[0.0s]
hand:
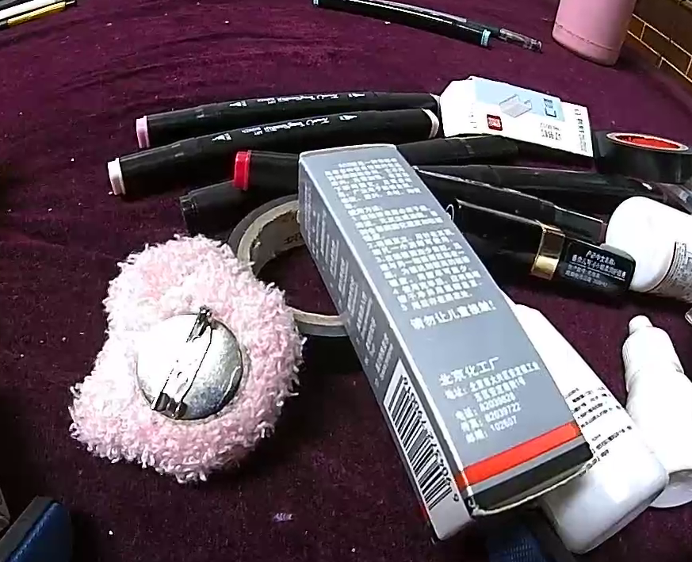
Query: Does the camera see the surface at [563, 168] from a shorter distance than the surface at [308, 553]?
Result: No
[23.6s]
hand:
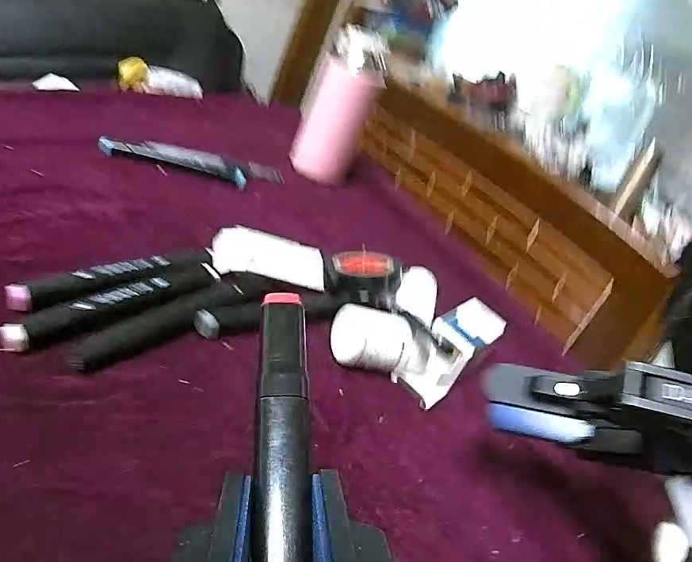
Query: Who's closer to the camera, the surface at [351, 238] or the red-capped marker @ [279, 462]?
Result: red-capped marker @ [279, 462]
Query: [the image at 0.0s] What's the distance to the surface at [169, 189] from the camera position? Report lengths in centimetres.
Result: 18
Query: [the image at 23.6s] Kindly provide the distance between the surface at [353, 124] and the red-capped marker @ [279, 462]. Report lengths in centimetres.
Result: 48
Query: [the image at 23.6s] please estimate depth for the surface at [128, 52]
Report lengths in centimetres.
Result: 121
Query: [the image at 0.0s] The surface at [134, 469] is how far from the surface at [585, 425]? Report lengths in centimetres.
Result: 11
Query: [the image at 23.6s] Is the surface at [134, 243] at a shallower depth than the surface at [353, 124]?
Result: Yes
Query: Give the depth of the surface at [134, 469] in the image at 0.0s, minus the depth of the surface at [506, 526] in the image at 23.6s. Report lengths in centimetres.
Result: -14
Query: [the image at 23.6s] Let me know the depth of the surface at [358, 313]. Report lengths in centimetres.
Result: 31
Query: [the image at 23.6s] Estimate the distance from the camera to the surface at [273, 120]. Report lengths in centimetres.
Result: 69
